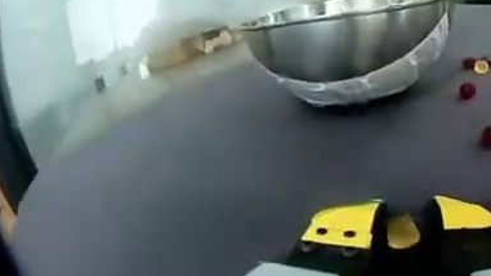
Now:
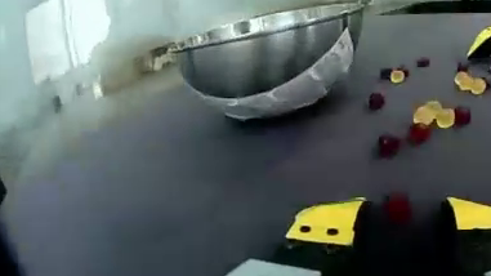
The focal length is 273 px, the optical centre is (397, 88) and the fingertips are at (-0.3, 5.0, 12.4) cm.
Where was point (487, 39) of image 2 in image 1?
out of view
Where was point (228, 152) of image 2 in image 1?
[299, 139]
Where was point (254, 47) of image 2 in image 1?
[340, 28]
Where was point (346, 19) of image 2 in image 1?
[444, 4]
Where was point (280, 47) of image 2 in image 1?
[370, 29]
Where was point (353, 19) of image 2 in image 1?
[448, 5]
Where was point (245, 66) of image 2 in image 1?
[329, 48]
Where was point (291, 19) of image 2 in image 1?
[373, 3]
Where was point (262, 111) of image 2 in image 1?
[348, 97]
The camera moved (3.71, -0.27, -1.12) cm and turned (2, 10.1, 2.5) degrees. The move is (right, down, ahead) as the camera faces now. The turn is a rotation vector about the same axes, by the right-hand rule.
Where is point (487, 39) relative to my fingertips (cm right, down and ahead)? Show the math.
In image 1: out of view, so can't triangulate
Depth ≈ 32.6 cm
Right of the camera ≈ 11.3 cm
Down from the camera ≈ -6.2 cm
Offset = (right, down, depth) − fingertips = (11.3, -6.2, 32.6) − (-0.3, 5.0, 12.4) = (11.6, -11.2, 20.2) cm
Between the fingers? no
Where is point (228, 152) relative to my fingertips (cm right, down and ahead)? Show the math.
In image 1: (299, 139)
Lens distortion: too large to triangulate
Depth ≈ 18.6 cm
Right of the camera ≈ -13.7 cm
Down from the camera ≈ 5.2 cm
Offset = (right, down, depth) − fingertips = (-13.7, 5.2, 18.6) − (-0.3, 5.0, 12.4) = (-13.4, 0.2, 6.2) cm
Between the fingers? no
